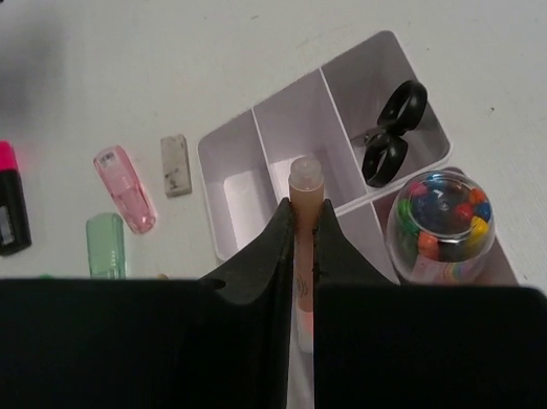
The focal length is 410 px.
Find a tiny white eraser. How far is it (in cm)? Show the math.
Location: (174, 146)
Opposite edges: (162, 167), (189, 164)
Span in the image = √((189 - 162)² + (167 - 164)²) = 27 px
Physical span ≈ 2.4 cm
Distance = focal length × physical span / span in the image = 410 × 2.4 / 27 = 36.4 cm
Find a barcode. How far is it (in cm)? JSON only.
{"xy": [2, 212], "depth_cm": 33.7}
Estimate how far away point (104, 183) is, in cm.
35.6
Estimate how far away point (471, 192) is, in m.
0.19
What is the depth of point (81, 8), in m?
0.45
